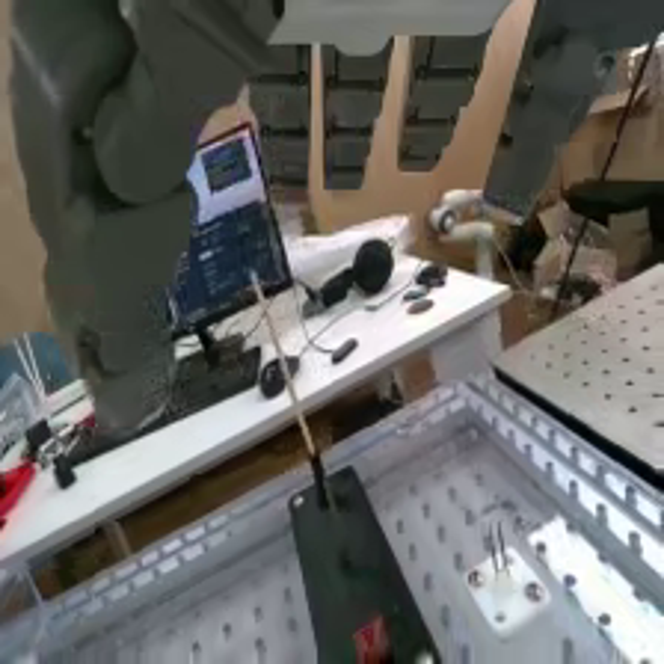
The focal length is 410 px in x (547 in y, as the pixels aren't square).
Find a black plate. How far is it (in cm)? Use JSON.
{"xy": [354, 570], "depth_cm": 30.0}
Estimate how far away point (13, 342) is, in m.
2.24
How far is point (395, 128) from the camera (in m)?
2.57
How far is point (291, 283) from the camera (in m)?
1.03
